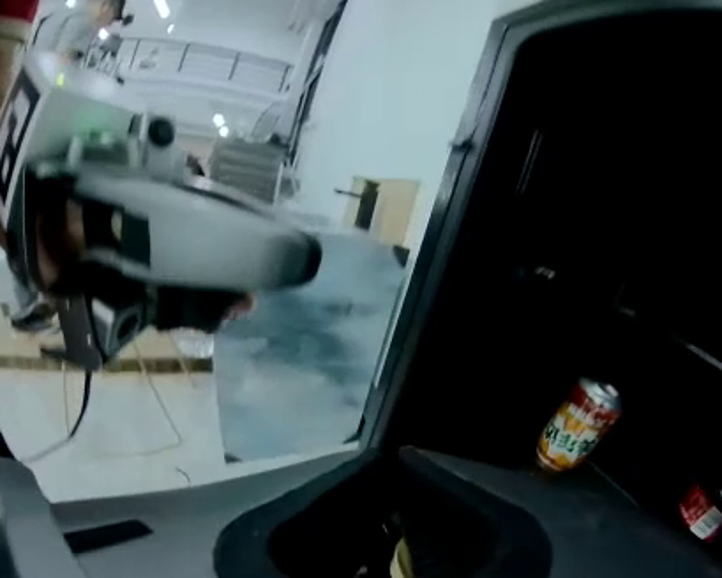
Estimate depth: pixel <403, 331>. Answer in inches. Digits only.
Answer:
8.1
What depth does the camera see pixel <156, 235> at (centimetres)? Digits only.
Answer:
9.0
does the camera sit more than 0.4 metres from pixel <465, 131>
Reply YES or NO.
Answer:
NO
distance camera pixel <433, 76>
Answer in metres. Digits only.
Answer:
0.812
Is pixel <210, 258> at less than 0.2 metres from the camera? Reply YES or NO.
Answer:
YES
